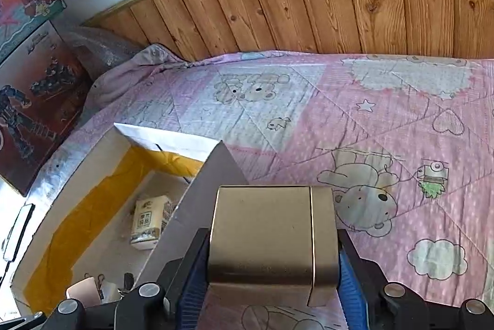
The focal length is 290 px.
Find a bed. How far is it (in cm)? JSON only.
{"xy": [434, 171], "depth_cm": 31.0}
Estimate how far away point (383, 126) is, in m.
0.380
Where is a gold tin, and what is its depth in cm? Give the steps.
Pixel: (272, 237)
Edge pixels: (209, 245), (338, 245)
Size in pixels = 338 - 209 = 129 px
Real size ~ 5.0 cm
Depth = focal length * real size / size in pixels = 290 * 5.0 / 129 = 11.2 cm
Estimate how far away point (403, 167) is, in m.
0.329
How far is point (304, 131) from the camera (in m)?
0.419
